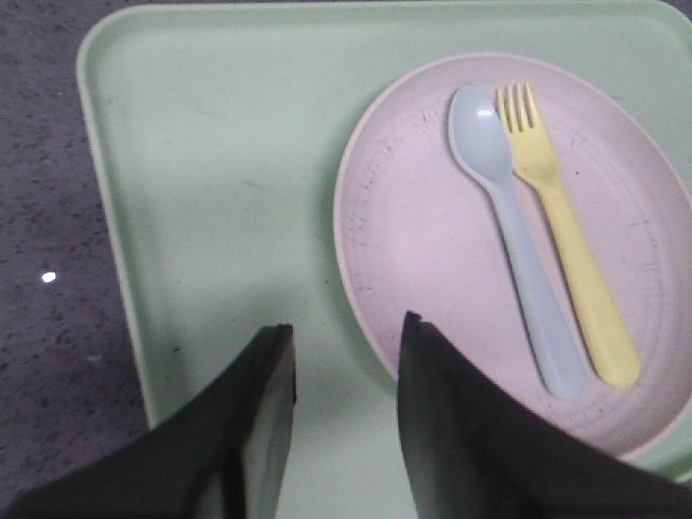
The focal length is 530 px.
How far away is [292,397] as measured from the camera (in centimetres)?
11.4

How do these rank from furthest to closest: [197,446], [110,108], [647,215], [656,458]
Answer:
[647,215], [656,458], [110,108], [197,446]

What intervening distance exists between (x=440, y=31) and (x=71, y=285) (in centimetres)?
22.7

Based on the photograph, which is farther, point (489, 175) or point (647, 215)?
point (647, 215)

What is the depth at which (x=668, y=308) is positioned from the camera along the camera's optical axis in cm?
27.2

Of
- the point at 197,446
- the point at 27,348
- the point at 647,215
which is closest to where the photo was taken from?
the point at 197,446

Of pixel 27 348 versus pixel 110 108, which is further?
pixel 110 108

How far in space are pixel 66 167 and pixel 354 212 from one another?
0.121 meters

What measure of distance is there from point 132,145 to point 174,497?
7.78 inches

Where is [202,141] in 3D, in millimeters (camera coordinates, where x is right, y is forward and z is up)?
(-65, 238, 42)

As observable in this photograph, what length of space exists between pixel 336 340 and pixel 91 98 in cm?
14.2

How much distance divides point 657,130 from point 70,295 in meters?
0.336

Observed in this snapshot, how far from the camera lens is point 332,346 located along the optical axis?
0.745ft

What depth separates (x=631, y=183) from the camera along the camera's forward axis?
11.49 inches

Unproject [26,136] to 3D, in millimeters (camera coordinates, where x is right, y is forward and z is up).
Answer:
(-130, 217, 40)

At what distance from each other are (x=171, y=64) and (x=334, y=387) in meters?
0.162

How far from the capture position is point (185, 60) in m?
0.248

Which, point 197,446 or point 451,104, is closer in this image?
point 197,446

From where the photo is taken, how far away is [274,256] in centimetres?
23.1

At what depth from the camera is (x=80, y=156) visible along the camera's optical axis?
8.72 inches

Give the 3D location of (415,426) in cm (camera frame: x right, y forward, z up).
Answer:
(1.4, 10.5, -3.8)

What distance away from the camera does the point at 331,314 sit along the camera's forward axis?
23.1 cm

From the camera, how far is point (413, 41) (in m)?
0.291
